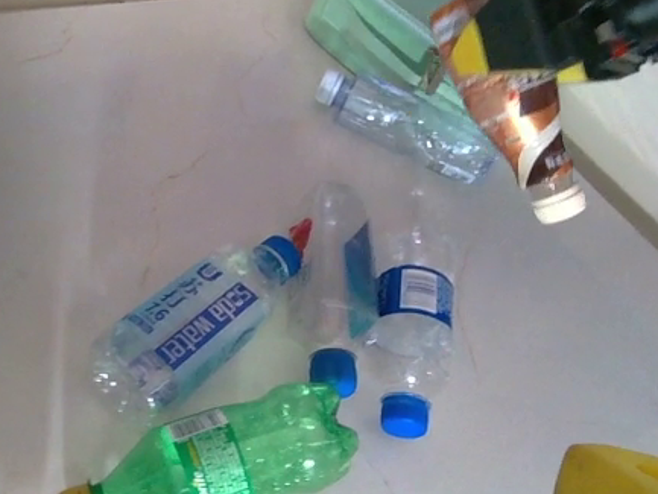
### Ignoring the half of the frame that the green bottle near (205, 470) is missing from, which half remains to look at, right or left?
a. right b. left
b

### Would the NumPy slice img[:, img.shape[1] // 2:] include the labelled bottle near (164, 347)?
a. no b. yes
a

